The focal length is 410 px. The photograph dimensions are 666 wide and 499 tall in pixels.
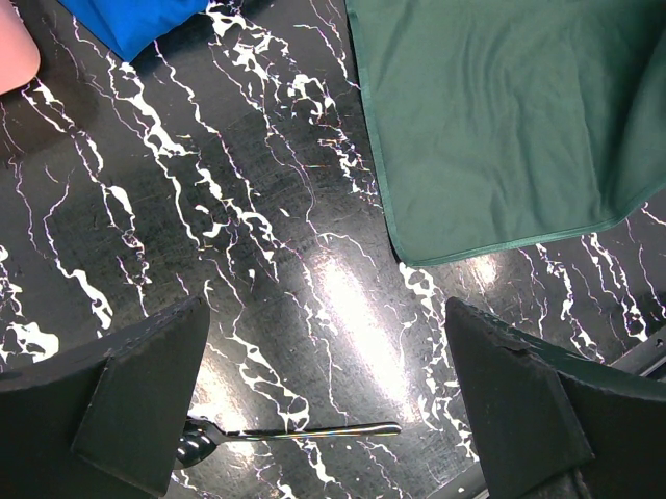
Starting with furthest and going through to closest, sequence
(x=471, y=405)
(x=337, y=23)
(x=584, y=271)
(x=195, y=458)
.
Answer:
1. (x=584, y=271)
2. (x=337, y=23)
3. (x=195, y=458)
4. (x=471, y=405)

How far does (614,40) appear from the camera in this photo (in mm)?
422

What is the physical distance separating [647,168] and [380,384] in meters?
0.348

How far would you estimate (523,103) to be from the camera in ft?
1.317

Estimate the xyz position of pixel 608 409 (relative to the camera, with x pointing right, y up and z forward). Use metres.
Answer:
(0.044, -0.025, 0.064)

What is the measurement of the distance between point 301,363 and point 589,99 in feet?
1.292

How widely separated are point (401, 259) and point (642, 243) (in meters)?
0.268

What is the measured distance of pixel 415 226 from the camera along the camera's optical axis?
1.232 ft

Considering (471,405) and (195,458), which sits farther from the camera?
(195,458)

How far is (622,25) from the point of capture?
42.4cm

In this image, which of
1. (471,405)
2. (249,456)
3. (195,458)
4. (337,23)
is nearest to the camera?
(471,405)

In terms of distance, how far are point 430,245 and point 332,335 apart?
4.80 inches

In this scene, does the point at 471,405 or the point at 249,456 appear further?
the point at 249,456

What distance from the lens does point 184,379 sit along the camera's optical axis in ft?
0.401

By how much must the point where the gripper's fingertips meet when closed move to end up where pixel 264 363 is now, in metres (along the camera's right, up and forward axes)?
(-0.058, -0.075, 0.197)

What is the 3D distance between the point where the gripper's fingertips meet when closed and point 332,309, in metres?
0.212

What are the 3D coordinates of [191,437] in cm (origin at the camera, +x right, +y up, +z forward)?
(-11.2, -14.5, 31.8)

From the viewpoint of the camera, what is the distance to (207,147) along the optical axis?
0.344 metres

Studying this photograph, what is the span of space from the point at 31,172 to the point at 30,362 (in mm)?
150

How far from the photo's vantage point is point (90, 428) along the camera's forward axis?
74 millimetres

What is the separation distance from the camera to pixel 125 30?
1.002ft

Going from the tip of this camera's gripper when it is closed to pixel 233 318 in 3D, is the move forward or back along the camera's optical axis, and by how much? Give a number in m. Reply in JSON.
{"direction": "forward", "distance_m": 0.194}

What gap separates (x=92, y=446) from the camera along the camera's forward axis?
0.074 metres

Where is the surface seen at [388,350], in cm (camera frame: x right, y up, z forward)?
(4.9, -8.8, 36.7)

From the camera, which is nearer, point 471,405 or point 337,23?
point 471,405

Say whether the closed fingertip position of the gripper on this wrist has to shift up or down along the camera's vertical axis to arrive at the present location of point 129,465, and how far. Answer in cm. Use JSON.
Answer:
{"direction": "down", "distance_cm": 2.8}

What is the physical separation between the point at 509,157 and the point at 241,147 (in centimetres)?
25.6
